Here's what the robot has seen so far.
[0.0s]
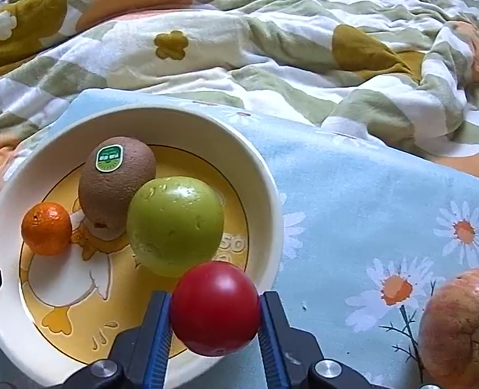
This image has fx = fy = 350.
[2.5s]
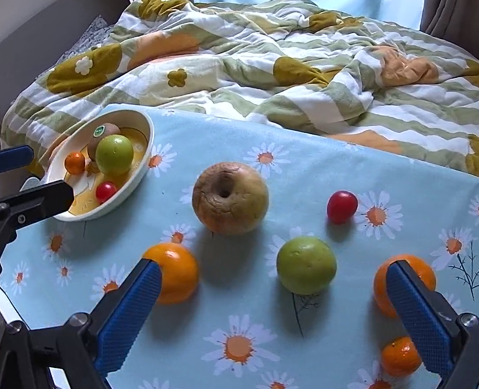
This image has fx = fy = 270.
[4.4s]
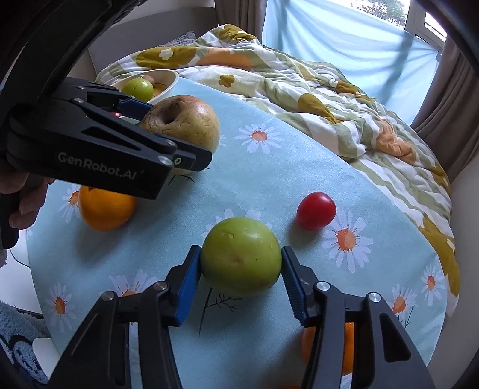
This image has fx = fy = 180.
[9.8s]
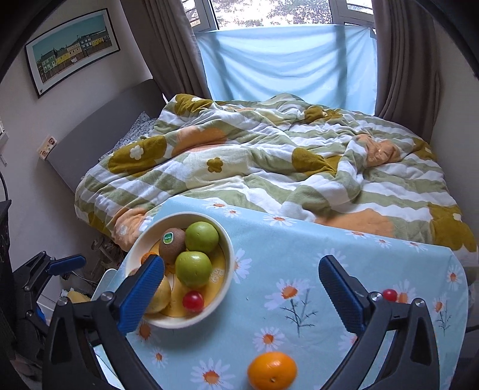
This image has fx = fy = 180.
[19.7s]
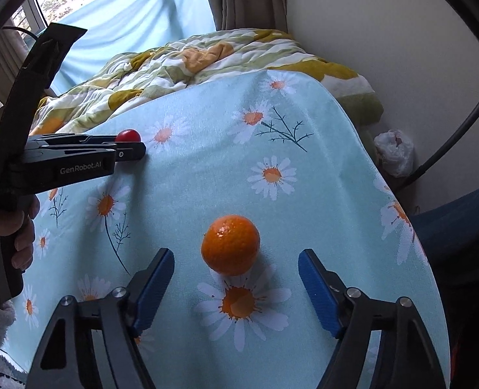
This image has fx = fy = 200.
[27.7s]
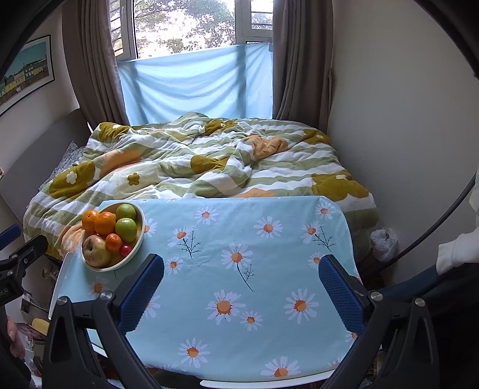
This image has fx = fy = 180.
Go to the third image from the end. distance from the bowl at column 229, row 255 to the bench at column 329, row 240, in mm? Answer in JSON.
{"answer_mm": 161}
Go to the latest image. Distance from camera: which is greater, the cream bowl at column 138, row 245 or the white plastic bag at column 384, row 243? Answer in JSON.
{"answer": "white plastic bag"}
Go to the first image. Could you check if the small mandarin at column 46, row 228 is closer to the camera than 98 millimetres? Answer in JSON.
{"answer": false}
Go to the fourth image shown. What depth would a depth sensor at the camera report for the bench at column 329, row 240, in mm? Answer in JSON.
{"answer_mm": 269}
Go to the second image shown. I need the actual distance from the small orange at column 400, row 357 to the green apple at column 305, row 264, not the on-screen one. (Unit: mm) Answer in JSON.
{"answer_mm": 115}
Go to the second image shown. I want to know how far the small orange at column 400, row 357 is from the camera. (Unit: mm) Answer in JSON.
{"answer_mm": 154}
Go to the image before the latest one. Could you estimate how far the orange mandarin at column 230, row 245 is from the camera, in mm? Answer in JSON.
{"answer_mm": 106}
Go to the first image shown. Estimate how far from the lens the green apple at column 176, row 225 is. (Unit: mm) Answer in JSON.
{"answer_mm": 169}
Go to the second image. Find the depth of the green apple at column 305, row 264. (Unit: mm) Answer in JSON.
{"answer_mm": 202}
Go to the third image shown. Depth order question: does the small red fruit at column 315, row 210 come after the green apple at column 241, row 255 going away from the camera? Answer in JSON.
{"answer": true}
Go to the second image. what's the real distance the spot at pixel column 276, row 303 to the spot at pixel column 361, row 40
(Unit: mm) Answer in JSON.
{"answer_mm": 906}
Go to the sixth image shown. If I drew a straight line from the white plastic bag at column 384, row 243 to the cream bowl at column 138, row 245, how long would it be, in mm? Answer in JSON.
{"answer_mm": 905}
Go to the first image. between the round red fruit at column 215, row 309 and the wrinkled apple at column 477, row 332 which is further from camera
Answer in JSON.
{"answer": "wrinkled apple"}
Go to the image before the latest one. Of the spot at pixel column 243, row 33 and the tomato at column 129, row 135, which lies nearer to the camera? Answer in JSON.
{"answer": "tomato at column 129, row 135"}
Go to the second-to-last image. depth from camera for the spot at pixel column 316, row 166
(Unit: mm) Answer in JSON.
{"answer_mm": 161}
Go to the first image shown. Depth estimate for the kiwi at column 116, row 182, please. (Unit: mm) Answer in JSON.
{"answer_mm": 204}
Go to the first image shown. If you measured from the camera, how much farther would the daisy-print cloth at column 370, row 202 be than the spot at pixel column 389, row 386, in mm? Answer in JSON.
{"answer_mm": 67}
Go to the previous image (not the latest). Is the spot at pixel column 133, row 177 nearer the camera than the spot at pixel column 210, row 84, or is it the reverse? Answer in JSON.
{"answer": "spot at pixel column 133, row 177"}
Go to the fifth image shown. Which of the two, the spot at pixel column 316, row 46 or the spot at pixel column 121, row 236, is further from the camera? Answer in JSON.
{"answer": "spot at pixel column 316, row 46"}
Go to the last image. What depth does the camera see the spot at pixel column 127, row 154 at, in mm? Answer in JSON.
{"answer_mm": 849}
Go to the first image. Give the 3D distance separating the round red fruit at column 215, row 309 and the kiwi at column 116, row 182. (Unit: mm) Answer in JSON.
{"answer_mm": 132}
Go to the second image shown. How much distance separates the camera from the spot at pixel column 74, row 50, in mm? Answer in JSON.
{"answer_mm": 1024}
